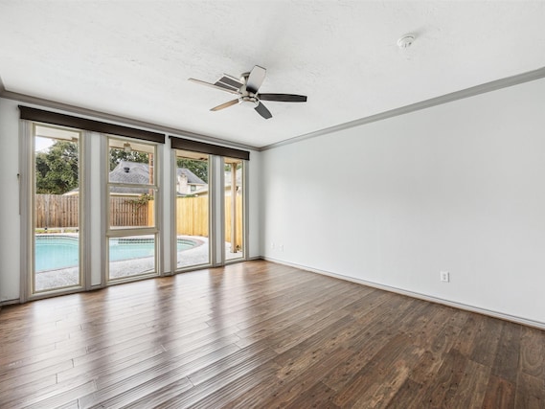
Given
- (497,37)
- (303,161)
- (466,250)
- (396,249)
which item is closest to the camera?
(497,37)

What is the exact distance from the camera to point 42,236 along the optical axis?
11.8ft

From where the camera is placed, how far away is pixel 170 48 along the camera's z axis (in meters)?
2.32

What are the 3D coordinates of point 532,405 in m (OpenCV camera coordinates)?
(1.60, 1.24, 1.60)

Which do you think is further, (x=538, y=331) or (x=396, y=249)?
(x=396, y=249)

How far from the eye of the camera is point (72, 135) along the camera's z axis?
12.5ft

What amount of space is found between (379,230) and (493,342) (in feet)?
5.91

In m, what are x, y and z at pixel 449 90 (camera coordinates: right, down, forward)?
(2.07, -1.33, 3.04)

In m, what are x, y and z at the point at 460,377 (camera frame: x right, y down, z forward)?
(1.34, 1.24, 1.86)

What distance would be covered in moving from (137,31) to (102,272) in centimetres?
336

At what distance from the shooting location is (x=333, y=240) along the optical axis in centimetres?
451

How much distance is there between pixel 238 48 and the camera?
229 centimetres

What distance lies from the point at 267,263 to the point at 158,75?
155 inches

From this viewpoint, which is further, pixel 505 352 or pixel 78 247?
pixel 78 247

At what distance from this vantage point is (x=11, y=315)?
2.96 m

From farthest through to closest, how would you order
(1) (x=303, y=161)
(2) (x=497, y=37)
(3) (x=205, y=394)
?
1. (1) (x=303, y=161)
2. (2) (x=497, y=37)
3. (3) (x=205, y=394)

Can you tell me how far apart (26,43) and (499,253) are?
4953mm

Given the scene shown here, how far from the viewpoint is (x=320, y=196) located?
4.73m

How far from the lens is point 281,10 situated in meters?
1.85

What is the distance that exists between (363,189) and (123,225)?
3.83m

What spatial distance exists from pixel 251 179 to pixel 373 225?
2915 mm

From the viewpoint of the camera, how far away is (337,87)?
3.02 m
